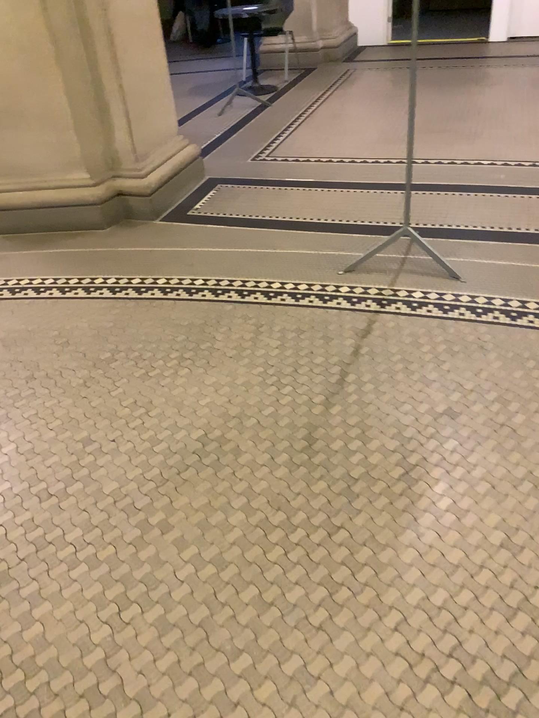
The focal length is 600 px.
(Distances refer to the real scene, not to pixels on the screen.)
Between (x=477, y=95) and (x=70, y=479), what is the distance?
4687mm

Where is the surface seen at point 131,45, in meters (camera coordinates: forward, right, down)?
(3.16, -0.72, -1.63)

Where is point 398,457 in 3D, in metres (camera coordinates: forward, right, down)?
(1.76, 0.39, 0.31)

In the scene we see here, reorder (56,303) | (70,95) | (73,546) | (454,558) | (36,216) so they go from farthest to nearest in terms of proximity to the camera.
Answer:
(36,216) > (70,95) > (56,303) > (73,546) > (454,558)

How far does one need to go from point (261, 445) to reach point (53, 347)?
1.07 m

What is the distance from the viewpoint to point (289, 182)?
3.75 metres

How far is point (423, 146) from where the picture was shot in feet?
13.5

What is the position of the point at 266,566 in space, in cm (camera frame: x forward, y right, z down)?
(149, 0, 54)

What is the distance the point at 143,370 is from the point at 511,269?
1.65 metres

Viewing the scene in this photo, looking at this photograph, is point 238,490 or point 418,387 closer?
point 238,490

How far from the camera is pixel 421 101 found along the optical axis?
500cm

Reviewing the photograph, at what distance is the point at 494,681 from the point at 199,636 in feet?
2.08

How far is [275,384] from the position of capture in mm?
2090

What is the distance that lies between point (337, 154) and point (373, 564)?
3.26 metres

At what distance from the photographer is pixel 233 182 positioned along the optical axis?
382cm

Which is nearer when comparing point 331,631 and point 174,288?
point 331,631

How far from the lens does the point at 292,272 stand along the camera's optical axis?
2771mm

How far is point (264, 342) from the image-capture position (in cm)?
232

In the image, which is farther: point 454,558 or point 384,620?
point 454,558

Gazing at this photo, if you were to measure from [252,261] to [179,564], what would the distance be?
1706 millimetres

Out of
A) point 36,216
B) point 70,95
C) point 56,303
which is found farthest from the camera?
point 36,216

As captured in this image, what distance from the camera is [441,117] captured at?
455 cm

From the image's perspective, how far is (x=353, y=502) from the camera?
1.64 meters
